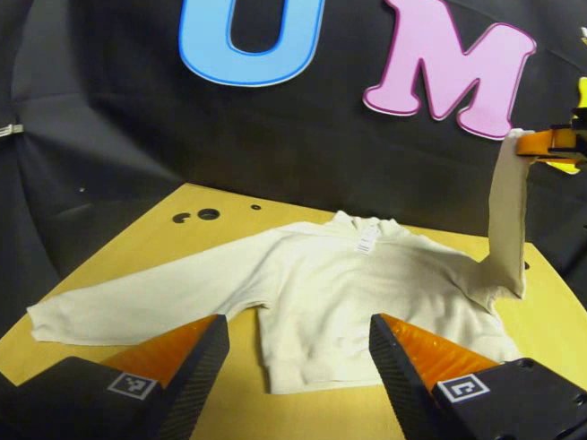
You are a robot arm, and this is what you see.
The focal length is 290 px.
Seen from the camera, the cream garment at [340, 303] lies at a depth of forty-six centimetres.
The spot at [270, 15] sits forty-one centimetres from the camera.
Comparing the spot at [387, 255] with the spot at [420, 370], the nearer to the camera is the spot at [420, 370].
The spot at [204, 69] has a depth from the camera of forty-nine centimetres.
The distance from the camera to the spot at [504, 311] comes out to forty-four centimetres.
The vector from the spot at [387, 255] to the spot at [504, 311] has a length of thirty-one centimetres.
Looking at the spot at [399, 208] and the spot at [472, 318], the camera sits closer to the spot at [472, 318].
